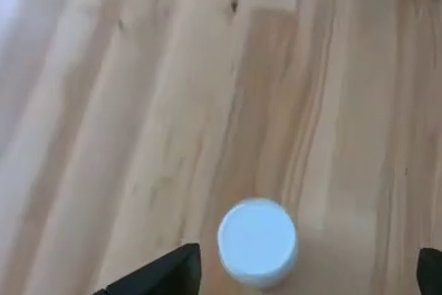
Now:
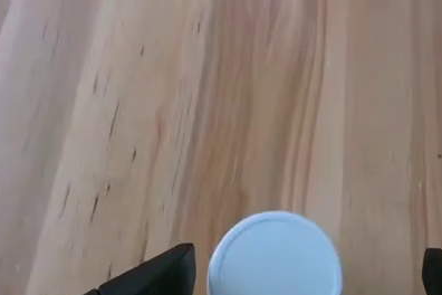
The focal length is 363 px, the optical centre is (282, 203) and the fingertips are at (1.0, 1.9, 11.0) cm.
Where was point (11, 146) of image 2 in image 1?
[102, 155]
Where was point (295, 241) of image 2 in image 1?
[267, 222]
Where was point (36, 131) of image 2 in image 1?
[118, 143]
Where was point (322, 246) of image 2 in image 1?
[284, 227]
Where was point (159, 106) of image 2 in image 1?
[200, 127]
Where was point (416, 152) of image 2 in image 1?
[388, 167]
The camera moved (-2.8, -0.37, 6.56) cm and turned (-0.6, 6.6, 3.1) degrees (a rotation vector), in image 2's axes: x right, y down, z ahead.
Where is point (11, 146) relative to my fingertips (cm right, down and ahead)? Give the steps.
Match in image 1: (102, 155)
Lens distortion: small
Corrected for the turn = (102, 155) rotated by (0.6, -6.6, -3.1) degrees = (44, 159)
Disparity in x = 44 - 11 = 33 px
Pixels from centre = 44 - 282 = -238 px
Depth = (focal length × move right - pixels from centre × move ahead) / disparity = (363 × (-2.8) - (-238) × 6.56) / 33 = (-1016.4 - (-1561.28)) / 33 = 544.88 / 33 = 16.5 cm
Right of the camera ≈ -12.5 cm
Down from the camera ≈ -2.6 cm
From the fingertips = (right, down, depth) - fingertips = (-12.5, -2.6, 16.5) - (1.0, 1.9, 11.0) = (-13.5, -4.5, 5.5) cm
Between the fingers? no
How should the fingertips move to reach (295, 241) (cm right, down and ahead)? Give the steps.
Match in image 1: (267, 222)
Lens distortion: small
Corrected for the turn = (267, 222) rotated by (0.6, -6.6, -3.1) degrees = (226, 220)
Disparity in x = 226 - 295 = -69 px
Pixels from centre = 226 - 282 = -56 px
Depth = (focal length × move right - pixels from centre × move ahead) / disparity = (363 × (-2.8) - (-56) × 6.56) / (-69) = (-1016.4 - (-367.36)) / (-69) = -649.04 / (-69) = 9.4 cm
Right of the camera = (x - centre x) × depth / focal length = (295 - 282) × 9.4 / 363 = 0.3 cm
Down from the camera = (y - centre y) × depth / focal length = (241 - 203) × 9.4 / 363 = 1.0 cm
From the fingertips = (right, down, depth) - fingertips = (0.3, 1.0, 9.4) - (1.0, 1.9, 11.0) = (-0.7, -0.9, -1.6) cm
Between the fingers? maybe
